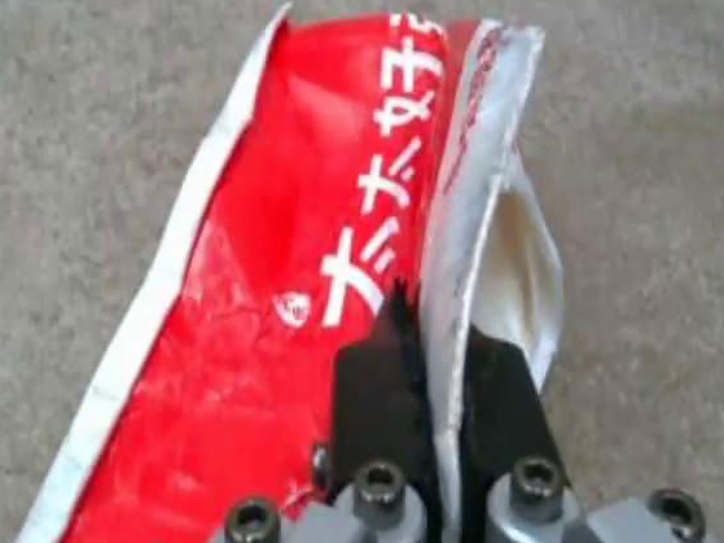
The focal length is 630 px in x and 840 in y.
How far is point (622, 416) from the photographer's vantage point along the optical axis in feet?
0.588

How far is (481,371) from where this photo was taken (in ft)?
0.375

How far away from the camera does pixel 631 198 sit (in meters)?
0.239

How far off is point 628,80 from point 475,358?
21.3 cm

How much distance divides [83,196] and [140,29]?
8.9 centimetres

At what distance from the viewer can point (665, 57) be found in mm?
305

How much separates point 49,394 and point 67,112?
0.105 m

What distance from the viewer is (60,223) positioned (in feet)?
0.672

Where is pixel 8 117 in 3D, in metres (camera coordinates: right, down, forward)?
(-0.131, -0.042, 0.235)

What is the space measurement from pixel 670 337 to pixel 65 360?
0.597ft

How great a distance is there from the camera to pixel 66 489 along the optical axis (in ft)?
0.495

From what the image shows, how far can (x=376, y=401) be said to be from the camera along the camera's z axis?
112 mm

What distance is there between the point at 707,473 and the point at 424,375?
0.333ft

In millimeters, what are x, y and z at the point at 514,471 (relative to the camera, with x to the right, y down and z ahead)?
(23, 22, 91)

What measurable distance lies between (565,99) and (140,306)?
0.619ft

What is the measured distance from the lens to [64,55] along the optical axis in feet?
0.860

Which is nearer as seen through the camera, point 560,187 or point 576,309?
point 576,309

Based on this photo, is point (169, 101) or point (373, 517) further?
point (169, 101)

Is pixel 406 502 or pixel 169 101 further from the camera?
pixel 169 101

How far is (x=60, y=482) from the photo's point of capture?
15.2 centimetres

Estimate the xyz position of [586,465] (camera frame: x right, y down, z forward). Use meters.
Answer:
(0.061, 0.040, 0.168)

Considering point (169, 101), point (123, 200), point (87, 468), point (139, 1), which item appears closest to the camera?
point (87, 468)

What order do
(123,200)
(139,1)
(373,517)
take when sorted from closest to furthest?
1. (373,517)
2. (123,200)
3. (139,1)
